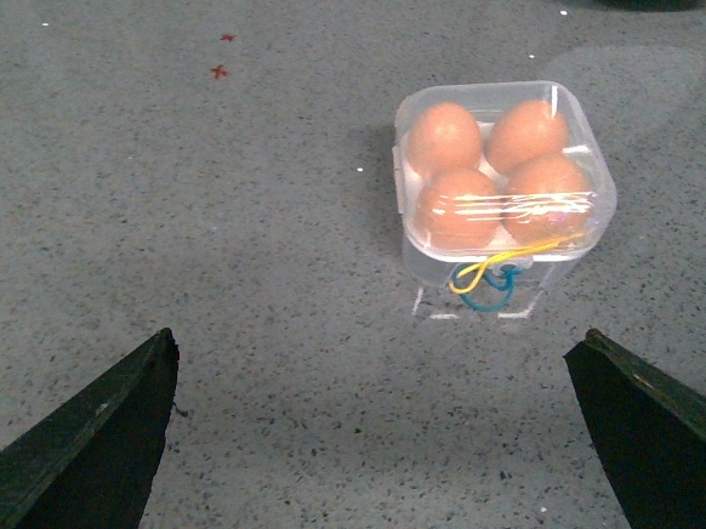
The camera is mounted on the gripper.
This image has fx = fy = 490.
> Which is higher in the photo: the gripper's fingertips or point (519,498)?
The gripper's fingertips.
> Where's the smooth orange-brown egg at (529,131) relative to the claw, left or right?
Right.
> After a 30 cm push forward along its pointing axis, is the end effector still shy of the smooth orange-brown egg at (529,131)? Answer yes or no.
No.
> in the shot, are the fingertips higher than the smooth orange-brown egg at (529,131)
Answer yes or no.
No.
